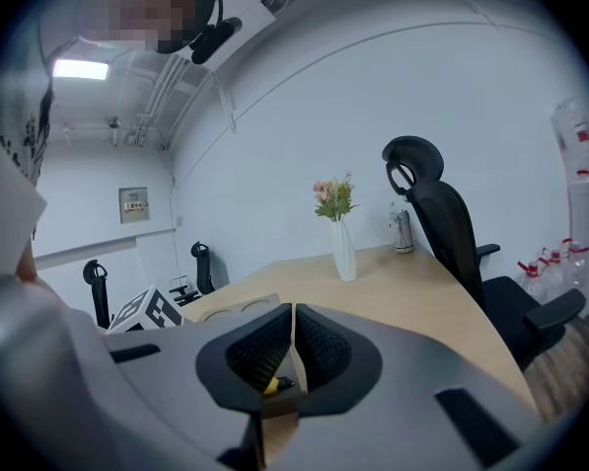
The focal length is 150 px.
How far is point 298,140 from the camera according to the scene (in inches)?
35.91

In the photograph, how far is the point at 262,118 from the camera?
1.019 m

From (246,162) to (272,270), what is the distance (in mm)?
932

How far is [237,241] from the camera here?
1404mm

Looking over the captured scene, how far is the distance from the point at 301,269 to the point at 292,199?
0.488 meters

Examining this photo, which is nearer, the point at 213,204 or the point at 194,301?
the point at 194,301

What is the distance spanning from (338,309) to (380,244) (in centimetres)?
59.9

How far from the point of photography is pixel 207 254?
5.104 feet

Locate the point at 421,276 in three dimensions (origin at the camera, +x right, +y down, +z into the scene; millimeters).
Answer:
(366, 121, 344)

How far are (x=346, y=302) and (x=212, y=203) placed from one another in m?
1.660

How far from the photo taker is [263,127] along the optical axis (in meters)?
1.031

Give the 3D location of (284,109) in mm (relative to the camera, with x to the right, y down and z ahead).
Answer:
(-75, -946, 911)

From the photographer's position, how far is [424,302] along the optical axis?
0.245 metres

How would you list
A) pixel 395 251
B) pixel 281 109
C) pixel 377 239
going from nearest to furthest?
pixel 395 251 < pixel 377 239 < pixel 281 109

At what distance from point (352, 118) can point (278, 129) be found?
539 mm

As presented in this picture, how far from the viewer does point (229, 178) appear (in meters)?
1.321

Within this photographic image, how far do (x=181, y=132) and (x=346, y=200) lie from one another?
2801mm

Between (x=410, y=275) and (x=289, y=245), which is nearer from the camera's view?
(x=410, y=275)

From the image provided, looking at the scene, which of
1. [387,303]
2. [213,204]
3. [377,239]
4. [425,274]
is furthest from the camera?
[213,204]

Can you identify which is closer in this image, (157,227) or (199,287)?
(199,287)

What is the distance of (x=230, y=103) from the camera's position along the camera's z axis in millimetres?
1179

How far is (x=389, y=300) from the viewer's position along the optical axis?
30.6 centimetres

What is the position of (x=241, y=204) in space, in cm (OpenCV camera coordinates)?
(-48.3, -27.7, 129.1)
